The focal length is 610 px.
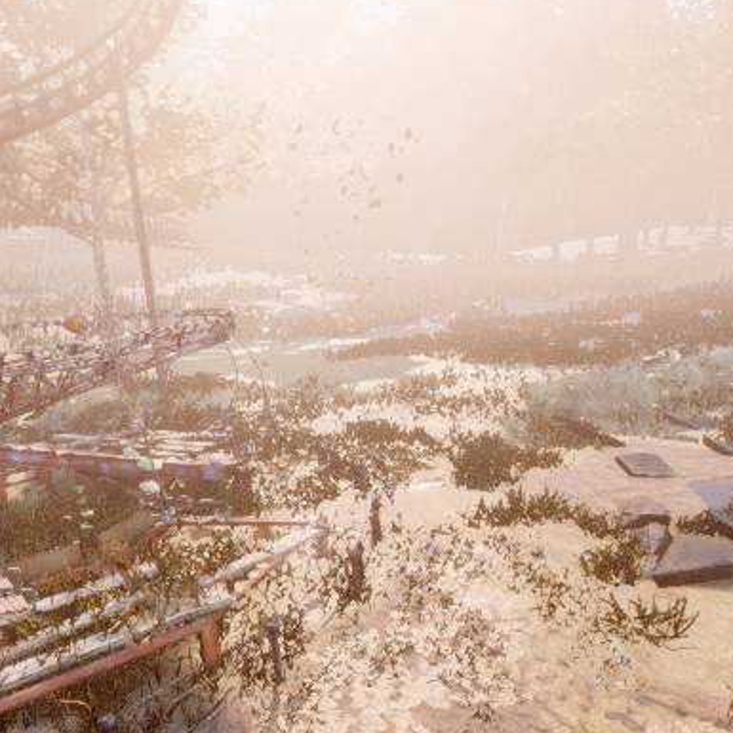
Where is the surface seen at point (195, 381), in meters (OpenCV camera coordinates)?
(-6.72, 0.64, 23.13)

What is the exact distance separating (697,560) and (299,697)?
6225 millimetres

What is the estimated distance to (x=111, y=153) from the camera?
27581 millimetres

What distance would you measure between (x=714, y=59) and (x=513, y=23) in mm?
17343

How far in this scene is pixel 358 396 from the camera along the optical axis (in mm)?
20911

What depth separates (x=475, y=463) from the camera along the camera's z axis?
1371 centimetres

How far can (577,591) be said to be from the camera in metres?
8.92

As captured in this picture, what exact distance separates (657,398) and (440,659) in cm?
1484

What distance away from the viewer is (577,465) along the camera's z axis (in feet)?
47.9

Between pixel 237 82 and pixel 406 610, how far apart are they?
6563 cm

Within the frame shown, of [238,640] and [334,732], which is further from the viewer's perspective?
[238,640]

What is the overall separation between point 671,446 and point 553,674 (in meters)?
10.3

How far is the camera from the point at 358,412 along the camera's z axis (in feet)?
63.1

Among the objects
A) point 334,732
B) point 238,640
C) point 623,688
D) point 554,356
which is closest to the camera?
point 334,732

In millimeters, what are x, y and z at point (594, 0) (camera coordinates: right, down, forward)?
(19922, -32294, 58743)

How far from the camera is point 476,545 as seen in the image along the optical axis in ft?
32.6

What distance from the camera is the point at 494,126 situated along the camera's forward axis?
188 ft

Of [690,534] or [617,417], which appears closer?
[690,534]

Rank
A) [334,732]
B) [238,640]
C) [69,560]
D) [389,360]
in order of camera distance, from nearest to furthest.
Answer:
[334,732]
[238,640]
[69,560]
[389,360]

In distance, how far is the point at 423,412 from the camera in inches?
737

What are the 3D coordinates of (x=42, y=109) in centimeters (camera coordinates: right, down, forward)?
(-1062, -836, 1944)

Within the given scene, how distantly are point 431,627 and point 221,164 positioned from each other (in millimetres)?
30506

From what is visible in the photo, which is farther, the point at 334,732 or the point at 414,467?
the point at 414,467
